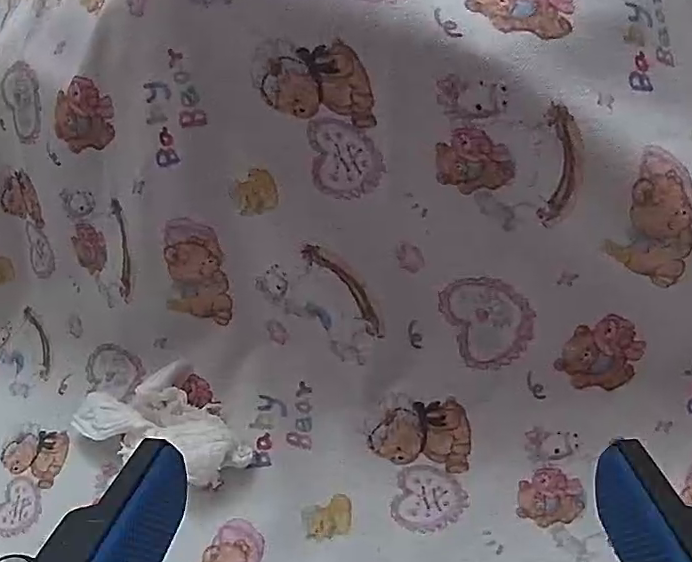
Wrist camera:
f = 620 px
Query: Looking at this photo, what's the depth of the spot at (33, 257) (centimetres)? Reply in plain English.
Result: The z-distance from the camera to the spot at (33, 257) is 26.9 centimetres.
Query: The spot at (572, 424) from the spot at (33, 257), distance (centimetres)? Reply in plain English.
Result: distance from the spot at (572, 424) to the spot at (33, 257) is roughly 24.8 centimetres
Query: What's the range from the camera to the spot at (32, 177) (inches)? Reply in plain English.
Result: The camera is separated from the spot at (32, 177) by 9.6 inches.
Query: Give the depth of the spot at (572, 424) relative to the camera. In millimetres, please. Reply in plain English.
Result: In this image, the depth of the spot at (572, 424) is roughly 203 millimetres.
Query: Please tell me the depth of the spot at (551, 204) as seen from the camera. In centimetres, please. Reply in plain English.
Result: The spot at (551, 204) is at a depth of 17.4 centimetres.
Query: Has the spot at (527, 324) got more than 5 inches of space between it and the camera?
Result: Yes
